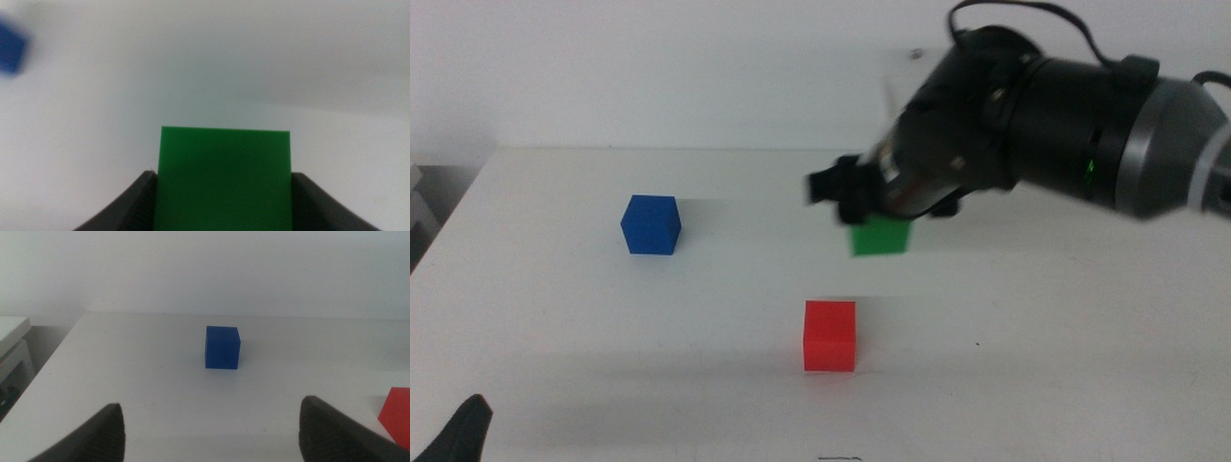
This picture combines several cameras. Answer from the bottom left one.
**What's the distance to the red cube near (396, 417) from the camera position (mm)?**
Approx. 337 mm

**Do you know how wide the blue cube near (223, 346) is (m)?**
Approx. 0.052 m

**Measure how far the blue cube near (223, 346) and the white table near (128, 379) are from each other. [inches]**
Approx. 5.9 in

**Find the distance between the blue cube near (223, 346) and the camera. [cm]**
Approx. 43.9 cm

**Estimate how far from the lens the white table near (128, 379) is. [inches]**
Approx. 17.0 in

